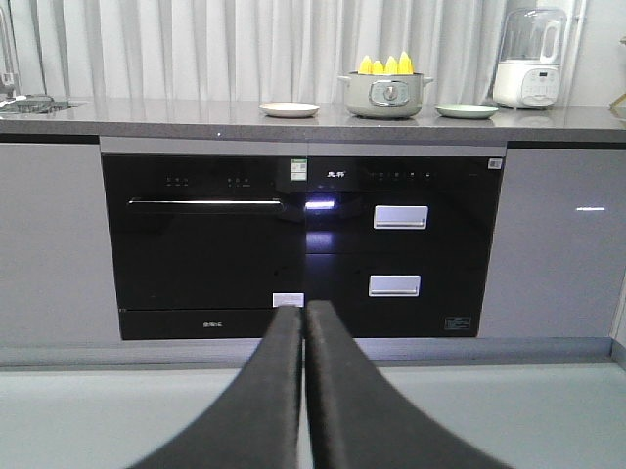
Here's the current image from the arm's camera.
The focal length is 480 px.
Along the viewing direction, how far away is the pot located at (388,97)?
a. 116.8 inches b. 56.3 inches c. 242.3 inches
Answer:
b
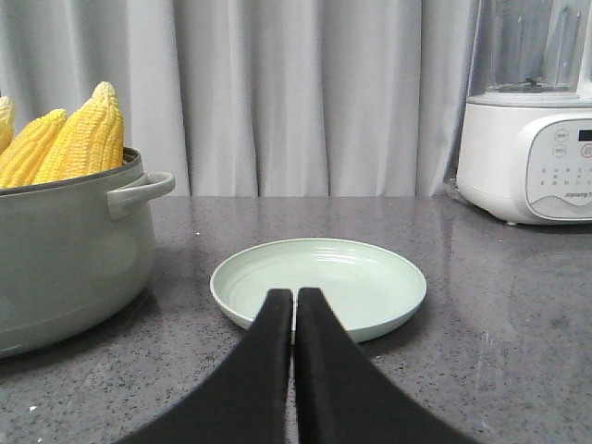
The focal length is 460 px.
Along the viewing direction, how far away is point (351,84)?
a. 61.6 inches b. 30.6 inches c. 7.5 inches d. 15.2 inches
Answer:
b
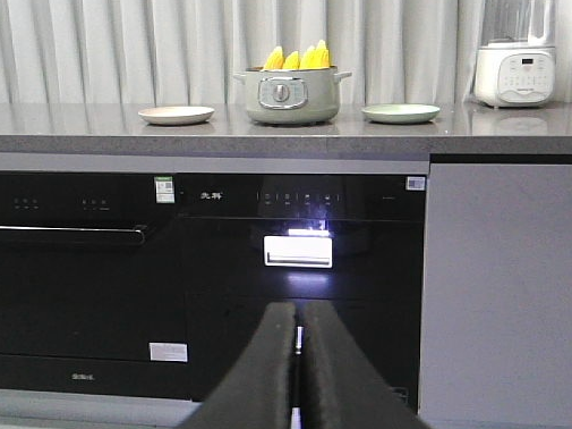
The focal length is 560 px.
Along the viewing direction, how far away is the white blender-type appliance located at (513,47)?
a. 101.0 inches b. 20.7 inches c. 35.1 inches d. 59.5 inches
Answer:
d
